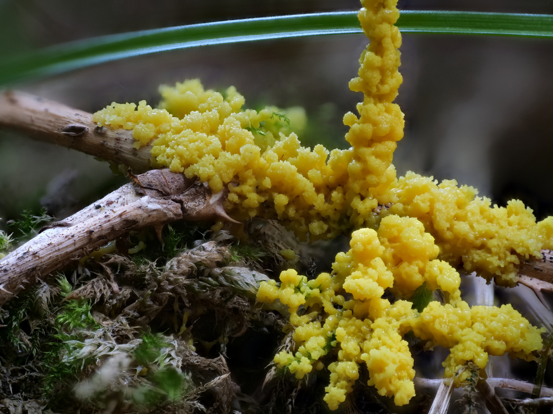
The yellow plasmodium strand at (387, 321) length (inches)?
1.4
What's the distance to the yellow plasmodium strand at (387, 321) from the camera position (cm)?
5.8
